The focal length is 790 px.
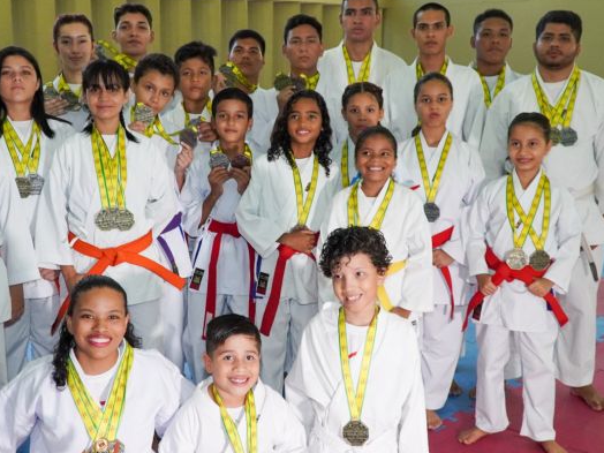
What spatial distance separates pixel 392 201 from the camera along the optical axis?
389 centimetres

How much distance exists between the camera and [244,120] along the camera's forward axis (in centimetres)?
423

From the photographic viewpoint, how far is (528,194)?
13.5ft

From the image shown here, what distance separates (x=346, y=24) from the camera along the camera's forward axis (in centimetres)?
521

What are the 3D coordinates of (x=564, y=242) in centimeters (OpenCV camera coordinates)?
(136, 8, 411)

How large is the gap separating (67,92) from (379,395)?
8.41 ft

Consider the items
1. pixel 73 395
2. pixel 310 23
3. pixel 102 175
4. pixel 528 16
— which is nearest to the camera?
pixel 73 395

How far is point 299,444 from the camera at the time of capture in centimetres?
300

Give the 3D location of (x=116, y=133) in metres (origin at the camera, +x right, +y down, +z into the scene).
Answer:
(-0.88, -0.44, 3.75)

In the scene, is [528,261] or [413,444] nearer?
[413,444]

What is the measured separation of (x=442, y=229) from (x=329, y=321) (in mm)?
1268

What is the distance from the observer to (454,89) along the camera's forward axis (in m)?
5.01

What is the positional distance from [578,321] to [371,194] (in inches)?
61.1

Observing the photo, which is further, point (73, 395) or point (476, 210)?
point (476, 210)

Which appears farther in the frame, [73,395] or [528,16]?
[528,16]

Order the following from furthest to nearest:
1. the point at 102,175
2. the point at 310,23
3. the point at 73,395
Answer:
the point at 310,23
the point at 102,175
the point at 73,395

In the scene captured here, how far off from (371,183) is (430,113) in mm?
671

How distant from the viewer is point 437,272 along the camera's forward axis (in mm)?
4356

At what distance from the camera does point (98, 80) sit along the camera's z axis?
3653 mm

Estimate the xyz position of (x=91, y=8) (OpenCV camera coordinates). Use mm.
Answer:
(-4329, -4479, 16319)

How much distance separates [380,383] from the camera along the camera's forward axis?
320 cm

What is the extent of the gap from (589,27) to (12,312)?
58.1 ft

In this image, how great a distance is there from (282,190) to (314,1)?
17.1 meters
